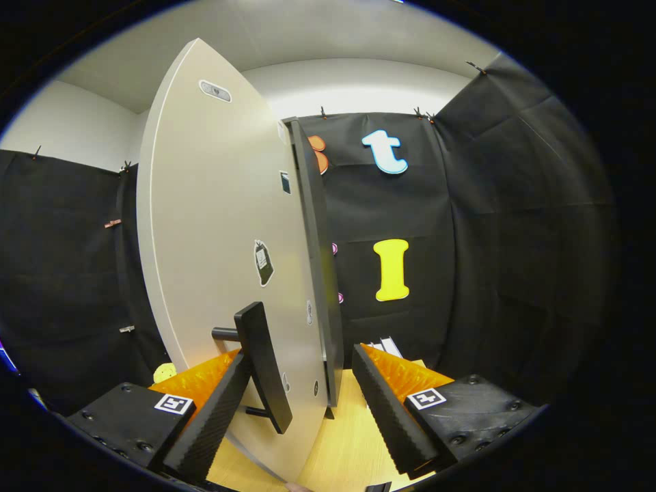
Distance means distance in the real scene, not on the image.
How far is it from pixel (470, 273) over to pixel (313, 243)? about 799 mm
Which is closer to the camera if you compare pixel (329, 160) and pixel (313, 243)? pixel (313, 243)
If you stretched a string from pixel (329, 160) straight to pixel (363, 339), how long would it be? about 908 mm
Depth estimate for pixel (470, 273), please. about 845 mm
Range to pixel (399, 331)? about 920 mm
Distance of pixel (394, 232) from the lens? about 916 mm
